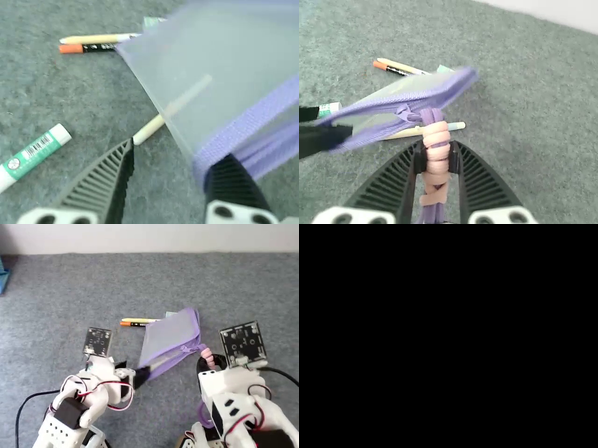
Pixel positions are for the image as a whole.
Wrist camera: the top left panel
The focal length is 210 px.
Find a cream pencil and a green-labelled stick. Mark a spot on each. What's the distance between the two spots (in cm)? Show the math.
Cream pencil: pixel (149, 131), depth ~ 24.0 cm
Green-labelled stick: pixel (33, 156), depth ~ 19.2 cm
Difference across the image ~ 10.7 cm
Depth difference = 24.0 - 19.2 = 4.8 cm
Distance = sqrt(difference across the image**2 + depth difference**2) = sqrt(10.7**2 + 4.8**2) = 11.7 cm
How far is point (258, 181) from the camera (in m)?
0.26
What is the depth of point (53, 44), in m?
0.26
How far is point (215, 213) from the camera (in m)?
0.07
